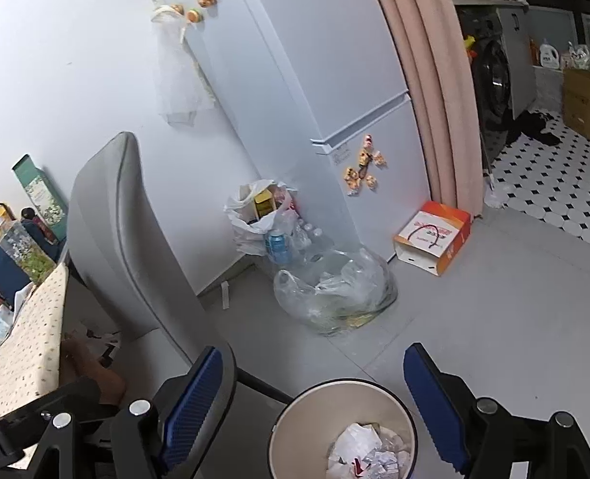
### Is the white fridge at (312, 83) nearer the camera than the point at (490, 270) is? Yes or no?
yes

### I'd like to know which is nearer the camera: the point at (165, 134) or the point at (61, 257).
the point at (61, 257)

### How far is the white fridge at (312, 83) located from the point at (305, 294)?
around 616 millimetres

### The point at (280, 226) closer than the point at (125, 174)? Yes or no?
no

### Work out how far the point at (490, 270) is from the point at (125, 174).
around 1098 millimetres

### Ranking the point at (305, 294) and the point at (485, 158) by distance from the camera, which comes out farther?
the point at (485, 158)

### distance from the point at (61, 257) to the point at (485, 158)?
around 1630 millimetres

